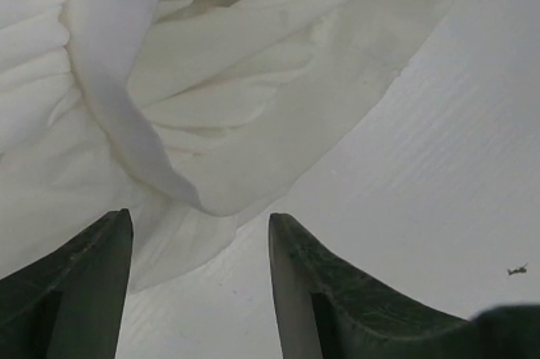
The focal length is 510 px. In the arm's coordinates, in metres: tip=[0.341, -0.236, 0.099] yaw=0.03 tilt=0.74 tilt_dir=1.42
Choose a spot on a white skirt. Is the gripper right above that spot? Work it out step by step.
White skirt: at (53, 34)
Where the gripper would land: (189, 202)
Offset right in the picture ≈ -0.039 m
Offset up in the picture ≈ 0.054 m
Picture right, in the arm's axes = (cos(yaw), sin(yaw)) = (cos(0.03), sin(0.03)) = (1.000, 0.030)
Picture up, in the arm's axes = (-sin(yaw), cos(yaw)) = (-0.030, 1.000)
Move = offset right * picture right + offset up * picture up = -0.039 * (1.000, 0.030) + 0.054 * (-0.030, 1.000) = (-0.041, 0.053) m
Goal = tip + move = (0.341, -0.236) + (-0.041, 0.053) = (0.300, -0.183) m
Length of the move = sqrt((-0.041)^2 + 0.053^2) = 0.067 m
Lined up (within 0.02 m)? 0.067 >= 0.02, so no
